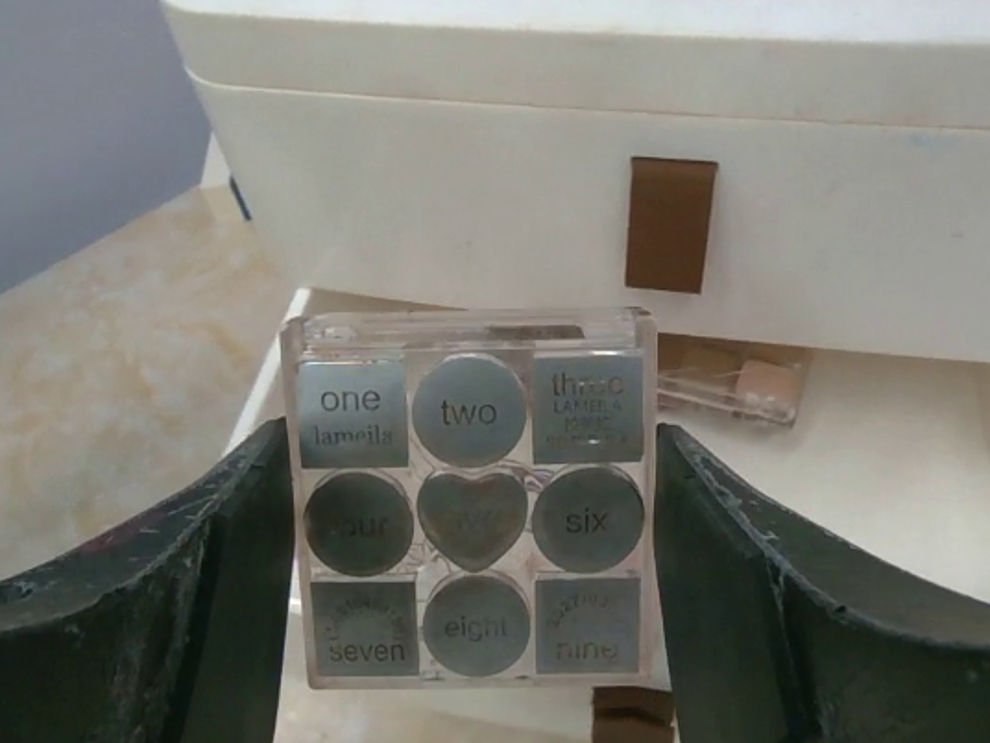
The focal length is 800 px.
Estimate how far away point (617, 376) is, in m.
0.134
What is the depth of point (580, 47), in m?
0.172
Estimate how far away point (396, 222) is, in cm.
23.0
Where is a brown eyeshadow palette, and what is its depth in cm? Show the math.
Position in the image: (470, 414)
Edge pixels: (468, 313), (473, 684)
Size in pixels = sqrt((473 - 468)^2 + (684 - 313)^2) = 371 px
Actual size ≈ 6.5 cm
Distance = focal length * actual size / size in pixels = 800 * 6.5 / 371 = 14.0 cm
